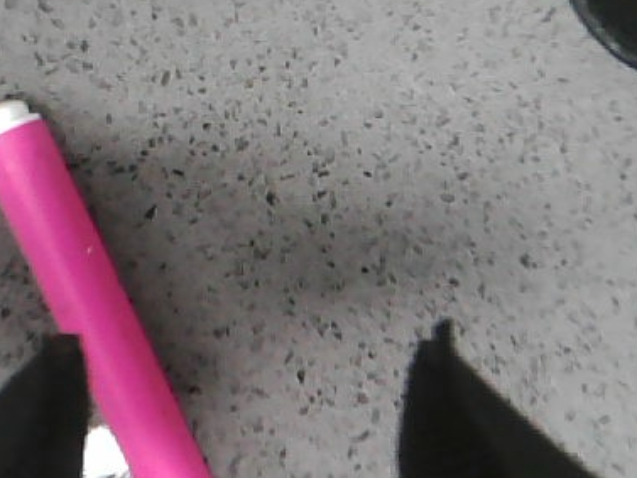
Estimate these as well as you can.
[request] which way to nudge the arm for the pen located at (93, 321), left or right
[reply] Left
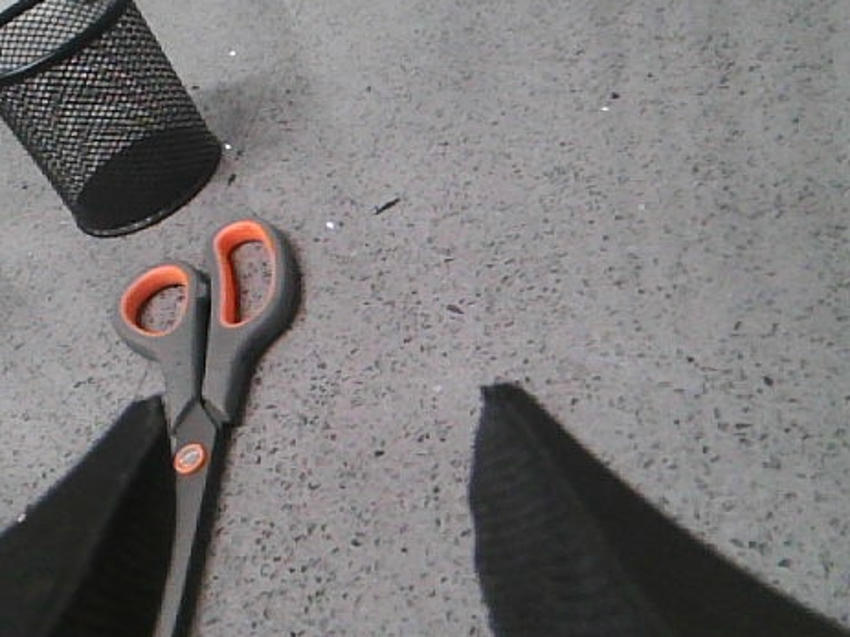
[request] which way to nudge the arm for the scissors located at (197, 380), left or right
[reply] Left
